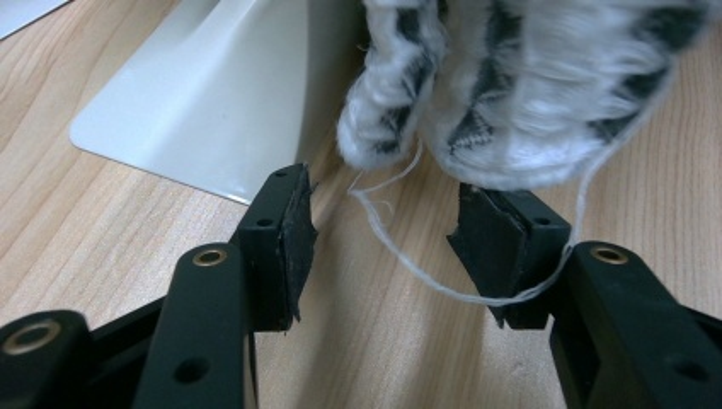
Of the surface at (404, 312) and the surface at (120, 155), which sits deeper in the scene? Use a full sentence. Answer: Of the surface at (404, 312) and the surface at (120, 155), the more distant from the viewpoint is the surface at (120, 155).
Which is at a greater distance from the camera, the surface at (515, 275) or the surface at (576, 230)? Use a full sentence. Answer: Of the surface at (515, 275) and the surface at (576, 230), the more remote from the camera is the surface at (576, 230).
Depth-wise, which is further back, the surface at (322, 293) or the surface at (504, 264)? Use a full sentence. Answer: When the surface at (322, 293) and the surface at (504, 264) are compared by camera distance, the farther is the surface at (322, 293).
